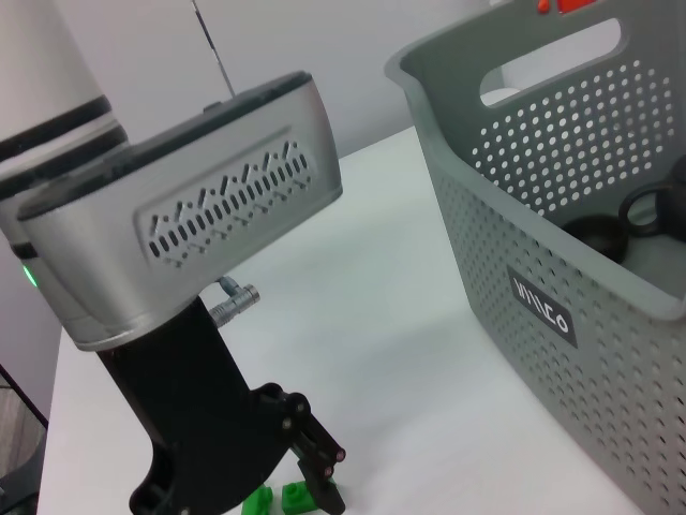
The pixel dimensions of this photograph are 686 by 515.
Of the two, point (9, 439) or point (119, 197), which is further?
point (9, 439)

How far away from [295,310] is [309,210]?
0.299 meters

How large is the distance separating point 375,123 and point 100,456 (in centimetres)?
51.7

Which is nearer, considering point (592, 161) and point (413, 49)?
point (413, 49)

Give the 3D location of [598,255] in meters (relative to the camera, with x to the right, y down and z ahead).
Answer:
(0.093, -0.002, 0.244)

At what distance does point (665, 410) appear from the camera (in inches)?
9.77

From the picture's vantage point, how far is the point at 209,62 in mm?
737

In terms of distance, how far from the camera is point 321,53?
0.770 m

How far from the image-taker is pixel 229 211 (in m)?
0.244

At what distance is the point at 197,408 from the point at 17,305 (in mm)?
613

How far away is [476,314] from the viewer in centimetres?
45.8

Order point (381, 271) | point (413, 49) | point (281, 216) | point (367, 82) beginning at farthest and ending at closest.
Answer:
point (367, 82) > point (381, 271) > point (413, 49) > point (281, 216)

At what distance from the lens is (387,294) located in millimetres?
534

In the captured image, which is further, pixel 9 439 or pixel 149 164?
pixel 9 439

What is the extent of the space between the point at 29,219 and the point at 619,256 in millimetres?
397

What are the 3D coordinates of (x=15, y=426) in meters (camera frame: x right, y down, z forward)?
(-0.931, 0.463, 1.827)

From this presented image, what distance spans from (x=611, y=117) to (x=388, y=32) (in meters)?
0.374

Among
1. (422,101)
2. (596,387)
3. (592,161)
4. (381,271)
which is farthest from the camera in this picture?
(381,271)

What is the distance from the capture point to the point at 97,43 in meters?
0.693

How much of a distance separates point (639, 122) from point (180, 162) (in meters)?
0.385

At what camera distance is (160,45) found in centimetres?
71.4

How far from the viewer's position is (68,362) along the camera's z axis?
0.614 meters

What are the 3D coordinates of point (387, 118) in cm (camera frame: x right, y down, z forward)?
(4.8, -18.1, 83.1)
